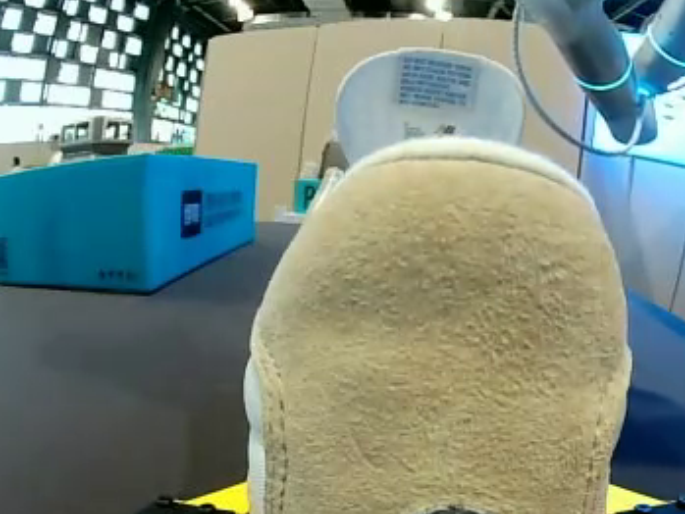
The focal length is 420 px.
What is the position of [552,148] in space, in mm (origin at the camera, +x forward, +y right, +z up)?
(1899, 1045, 600)

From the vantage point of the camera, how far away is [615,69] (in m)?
0.45

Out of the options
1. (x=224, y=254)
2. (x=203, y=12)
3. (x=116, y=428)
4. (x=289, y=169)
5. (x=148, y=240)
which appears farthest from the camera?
(x=203, y=12)

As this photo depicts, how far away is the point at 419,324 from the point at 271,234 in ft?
2.54

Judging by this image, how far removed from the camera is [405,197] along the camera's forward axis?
6.9 centimetres

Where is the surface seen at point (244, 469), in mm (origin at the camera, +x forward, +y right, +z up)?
(156, -45, -87)

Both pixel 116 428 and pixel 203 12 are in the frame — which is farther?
pixel 203 12

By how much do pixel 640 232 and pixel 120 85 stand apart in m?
7.58

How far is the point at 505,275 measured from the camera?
0.215 feet

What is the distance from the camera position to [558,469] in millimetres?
58

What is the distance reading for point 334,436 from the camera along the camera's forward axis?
67 millimetres

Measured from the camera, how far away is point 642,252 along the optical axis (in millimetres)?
1878

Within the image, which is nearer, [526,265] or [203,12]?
[526,265]

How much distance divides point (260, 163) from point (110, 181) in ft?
7.38

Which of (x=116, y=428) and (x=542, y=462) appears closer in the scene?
(x=542, y=462)

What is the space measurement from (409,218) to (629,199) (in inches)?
92.50

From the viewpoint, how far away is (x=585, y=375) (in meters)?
0.06

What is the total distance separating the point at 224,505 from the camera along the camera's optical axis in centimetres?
9.1

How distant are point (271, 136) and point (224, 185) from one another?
204.9cm

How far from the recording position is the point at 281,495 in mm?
67

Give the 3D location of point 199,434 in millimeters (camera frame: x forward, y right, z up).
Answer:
(179, -72, -81)

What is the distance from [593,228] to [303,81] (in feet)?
8.48

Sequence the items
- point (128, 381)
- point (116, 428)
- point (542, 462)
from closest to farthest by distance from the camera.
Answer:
1. point (542, 462)
2. point (116, 428)
3. point (128, 381)
